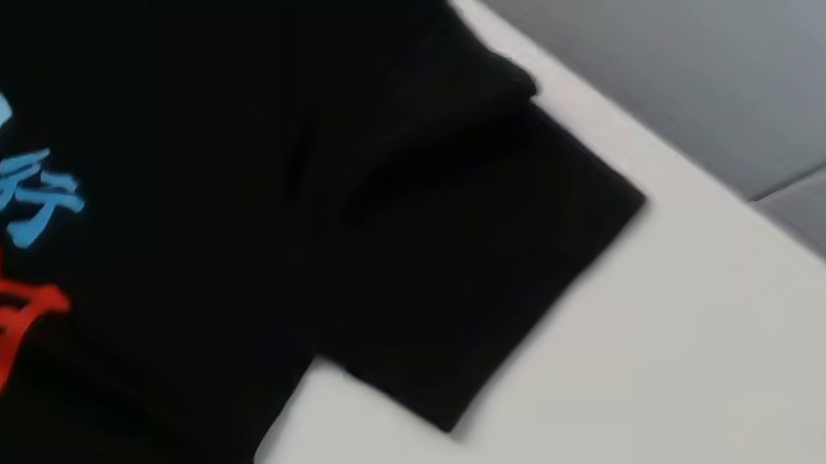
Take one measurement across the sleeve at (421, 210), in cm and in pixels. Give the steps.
Actual span ≈ 14.3 cm
Opposite edges: (337, 138), (542, 314)
Span in pixels = sqrt((542 - 337)^2 + (314 - 138)^2) = 270 px
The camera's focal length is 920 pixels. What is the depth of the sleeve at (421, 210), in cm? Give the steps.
Distance from the camera = focal length * actual span / span in pixels = 920 * 14.3 / 270 = 48.7 cm
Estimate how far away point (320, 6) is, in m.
0.50
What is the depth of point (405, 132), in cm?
47.7
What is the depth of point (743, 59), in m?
0.55
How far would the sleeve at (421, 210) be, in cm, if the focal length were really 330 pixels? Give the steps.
Distance from the camera = focal length * actual span / span in pixels = 330 * 14.3 / 270 = 17.5 cm
